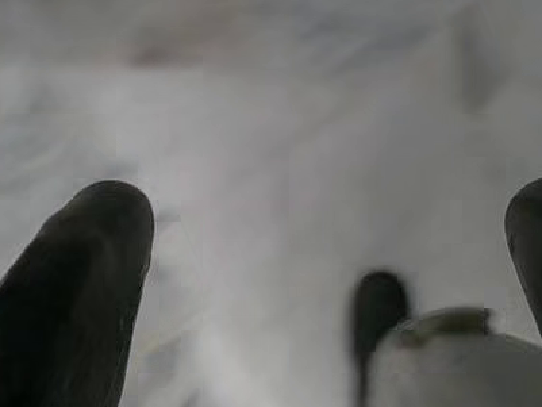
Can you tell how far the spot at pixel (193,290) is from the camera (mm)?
655
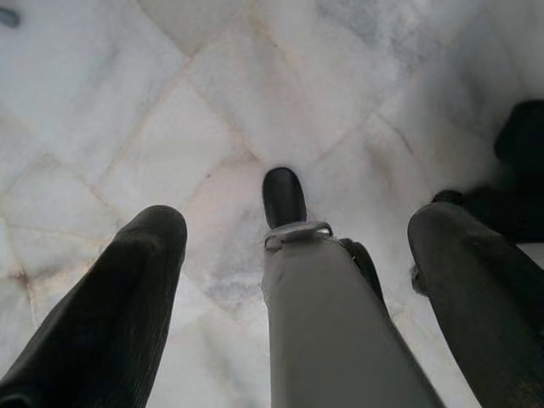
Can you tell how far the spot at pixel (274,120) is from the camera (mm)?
585
